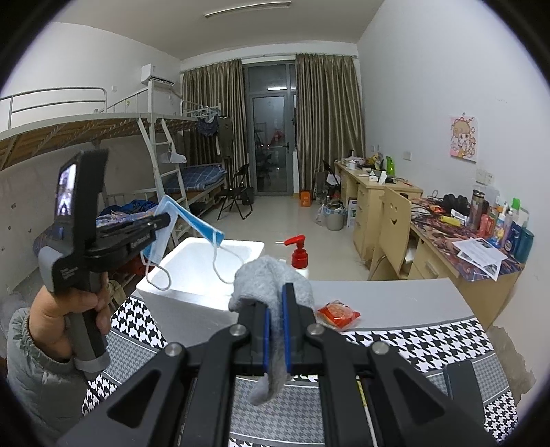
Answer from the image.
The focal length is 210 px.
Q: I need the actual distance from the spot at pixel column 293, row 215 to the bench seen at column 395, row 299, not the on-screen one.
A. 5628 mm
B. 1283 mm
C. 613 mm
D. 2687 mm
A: D. 2687 mm
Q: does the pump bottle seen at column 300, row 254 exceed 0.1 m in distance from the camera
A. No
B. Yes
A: B. Yes
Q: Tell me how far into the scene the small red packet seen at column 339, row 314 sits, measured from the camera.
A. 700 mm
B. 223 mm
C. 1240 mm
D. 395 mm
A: D. 395 mm
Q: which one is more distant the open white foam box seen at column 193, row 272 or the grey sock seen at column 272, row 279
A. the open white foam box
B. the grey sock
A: A. the open white foam box
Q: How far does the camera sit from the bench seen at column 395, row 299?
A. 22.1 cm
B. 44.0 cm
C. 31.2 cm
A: B. 44.0 cm
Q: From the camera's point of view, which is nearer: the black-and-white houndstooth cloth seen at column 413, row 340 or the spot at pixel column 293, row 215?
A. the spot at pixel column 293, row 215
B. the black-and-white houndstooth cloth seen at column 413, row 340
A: B. the black-and-white houndstooth cloth seen at column 413, row 340
